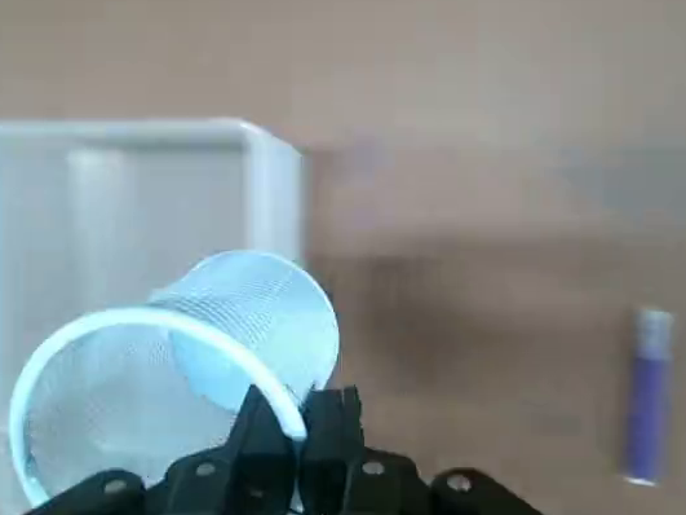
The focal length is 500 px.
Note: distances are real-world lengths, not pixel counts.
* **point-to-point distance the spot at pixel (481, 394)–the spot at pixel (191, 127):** 11.5 in.
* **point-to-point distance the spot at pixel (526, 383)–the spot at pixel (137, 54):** 16.5 in.
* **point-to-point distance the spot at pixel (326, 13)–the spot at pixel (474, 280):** 9.2 in.
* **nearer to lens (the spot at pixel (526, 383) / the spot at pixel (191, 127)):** The spot at pixel (191, 127).
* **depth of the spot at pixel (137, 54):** 16.6 in.
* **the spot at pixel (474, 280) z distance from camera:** 15.1 in.
